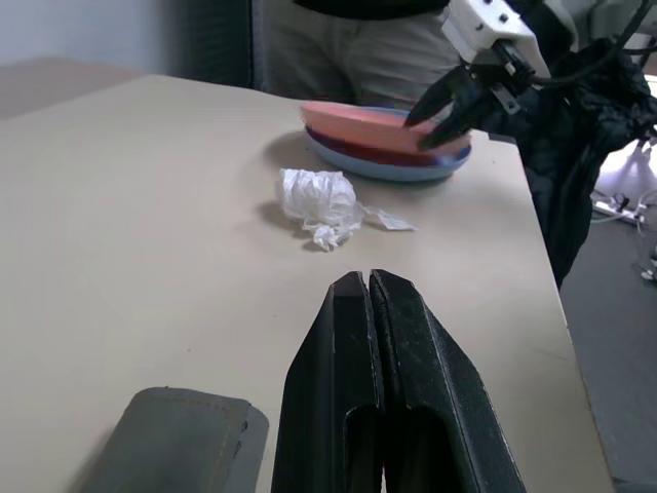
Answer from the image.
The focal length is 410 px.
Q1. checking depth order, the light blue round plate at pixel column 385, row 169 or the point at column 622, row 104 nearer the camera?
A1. light blue round plate at pixel column 385, row 169

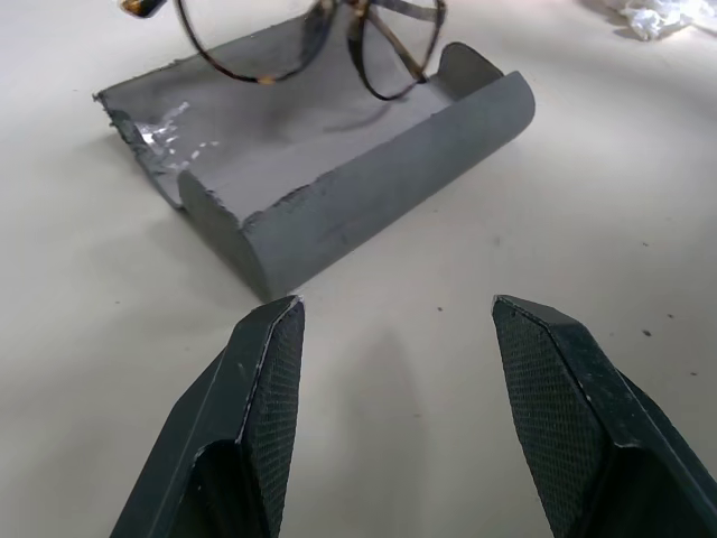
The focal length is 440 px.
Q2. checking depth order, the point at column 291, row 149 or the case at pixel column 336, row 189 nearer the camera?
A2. case at pixel column 336, row 189

